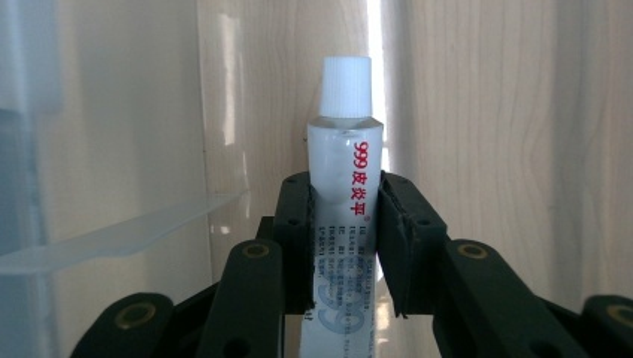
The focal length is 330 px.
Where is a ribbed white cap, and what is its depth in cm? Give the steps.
Position in the image: (345, 94)
Edge pixels: (345, 57), (345, 117)
Apparent size = 117 - 57 = 60 px
Real size ≈ 1.6 cm
Distance from the camera = focal length × real size / apparent size = 330 × 1.6 / 60 = 8.8 cm
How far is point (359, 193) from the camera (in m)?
0.089
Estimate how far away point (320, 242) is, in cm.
9.2
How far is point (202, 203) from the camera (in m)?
0.150
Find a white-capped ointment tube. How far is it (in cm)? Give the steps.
Position in the image: (344, 132)
Edge pixels: (315, 206), (375, 208)
Apparent size = √((375 - 315)² + (208 - 206)²) = 60 px
Real size ≈ 1.7 cm
Distance from the camera = focal length × real size / apparent size = 330 × 1.7 / 60 = 9.3 cm
